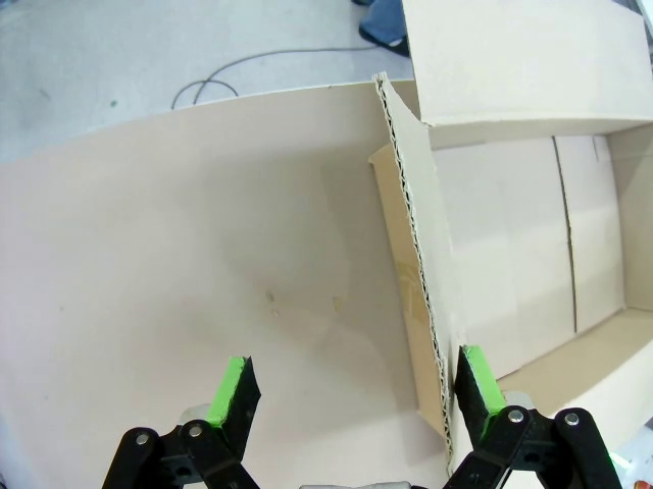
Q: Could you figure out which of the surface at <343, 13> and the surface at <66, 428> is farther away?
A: the surface at <343, 13>
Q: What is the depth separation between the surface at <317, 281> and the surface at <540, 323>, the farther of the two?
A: 4.8 centimetres
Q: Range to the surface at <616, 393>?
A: 27.7 centimetres
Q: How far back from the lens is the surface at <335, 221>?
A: 31.3 centimetres
